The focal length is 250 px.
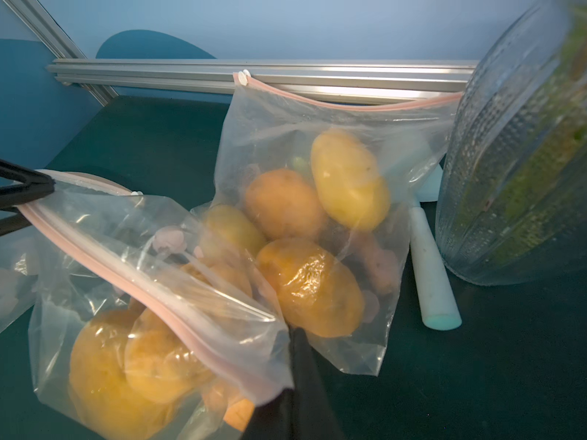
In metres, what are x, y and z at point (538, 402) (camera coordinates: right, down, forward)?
(0.166, 0.115, 0.179)

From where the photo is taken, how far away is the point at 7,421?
0.240m

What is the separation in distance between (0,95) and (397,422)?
28.76 inches

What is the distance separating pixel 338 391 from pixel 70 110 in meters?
0.699

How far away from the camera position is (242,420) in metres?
0.158

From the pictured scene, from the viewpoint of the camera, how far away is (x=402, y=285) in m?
0.228

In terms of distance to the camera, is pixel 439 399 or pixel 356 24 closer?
pixel 439 399

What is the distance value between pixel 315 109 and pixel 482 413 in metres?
0.260

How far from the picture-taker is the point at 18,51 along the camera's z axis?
1.392ft

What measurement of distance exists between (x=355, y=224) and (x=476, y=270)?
93 millimetres

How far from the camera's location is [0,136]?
423 millimetres

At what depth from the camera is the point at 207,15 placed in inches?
12.77

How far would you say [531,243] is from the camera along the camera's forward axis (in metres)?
0.141

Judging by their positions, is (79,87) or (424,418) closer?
(424,418)

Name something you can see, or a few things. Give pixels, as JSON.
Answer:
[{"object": "zipper bag", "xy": [104, 266]}]

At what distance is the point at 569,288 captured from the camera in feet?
0.674

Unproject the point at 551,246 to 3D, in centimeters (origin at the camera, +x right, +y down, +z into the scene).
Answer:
(13.6, 1.3, 13.5)

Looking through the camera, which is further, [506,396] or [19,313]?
[19,313]
